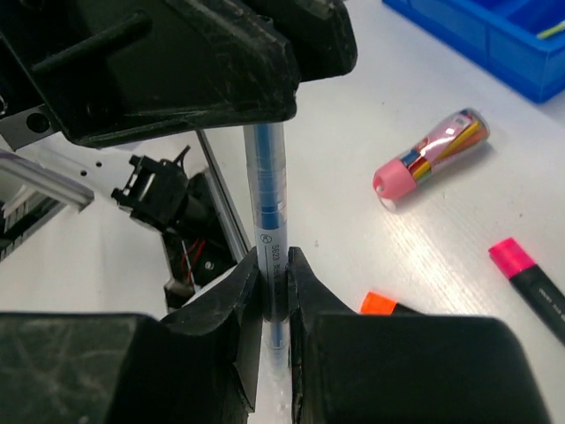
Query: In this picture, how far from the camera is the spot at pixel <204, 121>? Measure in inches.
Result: 2.9
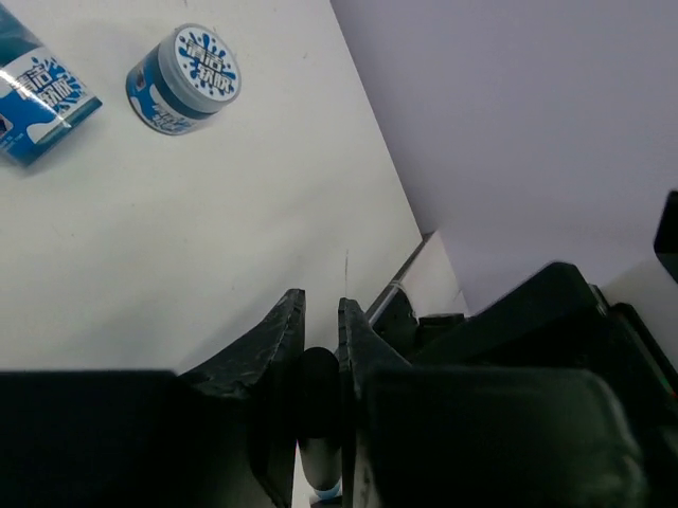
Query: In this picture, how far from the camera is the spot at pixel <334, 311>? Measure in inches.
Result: 19.8
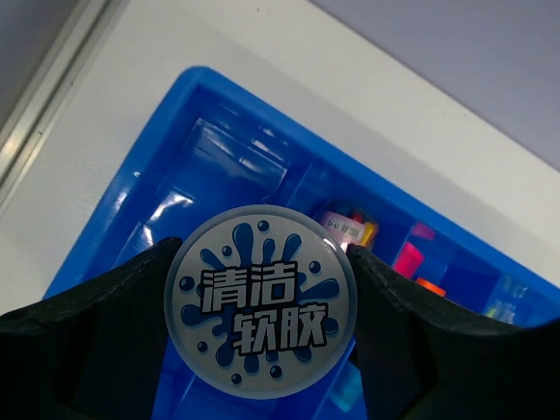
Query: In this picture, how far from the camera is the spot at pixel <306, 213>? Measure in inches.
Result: 11.4
